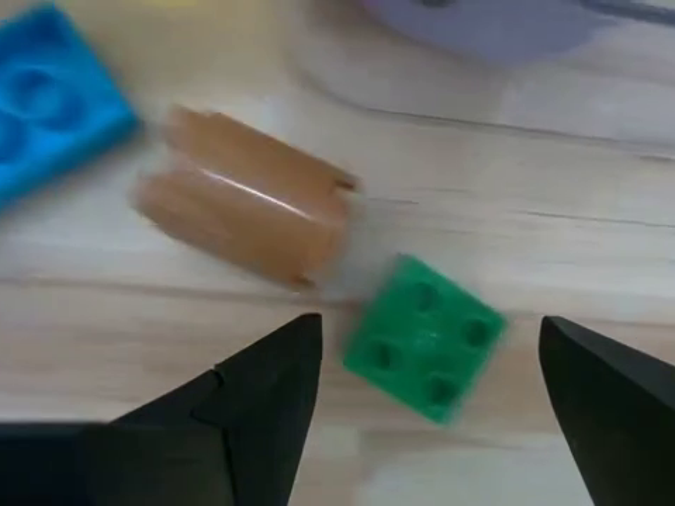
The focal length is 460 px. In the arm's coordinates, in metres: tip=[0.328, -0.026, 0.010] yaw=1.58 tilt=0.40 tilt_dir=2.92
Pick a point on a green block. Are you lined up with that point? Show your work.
Green block: pixel (425, 336)
Spot straight below the gripper: (433, 332)
Offset right in the image ~ -0.003 m
Offset up in the image ~ -0.001 m
Image right, in the arm's axes = (cos(yaw), sin(yaw)) = (cos(1.58), sin(1.58)) = (-0.009, 1.000)
Image up, in the arm's axes = (-sin(yaw), cos(yaw)) = (-1.000, -0.009)
Move = offset right * image right + offset up * image up = -0.003 * (-0.009, 1.000) + (-0.001) * (-1.000, -0.009) = (0.001, -0.003) m
Target = tip + move = (0.328, -0.026) + (0.001, -0.003) = (0.329, -0.029) m
Length of the move = sqrt(0.001**2 + (-0.003)**2) = 0.003 m
Lined up (within 0.02 m)? 0.003 < 0.02, so yes
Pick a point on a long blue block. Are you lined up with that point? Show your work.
Long blue block: pixel (38, 113)
Spot straight below the gripper: (433, 332)
Offset right in the image ~ -0.094 m
Offset up in the image ~ 0.052 m
Image right, in the arm's axes = (cos(yaw), sin(yaw)) = (cos(1.58), sin(1.58)) = (-0.009, 1.000)
Image up, in the arm's axes = (-sin(yaw), cos(yaw)) = (-1.000, -0.009)
Move = offset right * image right + offset up * image up = -0.094 * (-0.009, 1.000) + 0.052 * (-1.000, -0.009) = (-0.051, -0.094) m
Target = tip + move = (0.328, -0.026) + (-0.051, -0.094) = (0.277, -0.120) m
Length of the move = sqrt((-0.051)**2 + (-0.094)**2) = 0.107 m
Lined up (within 0.02 m)? 0.107 >= 0.02, so no
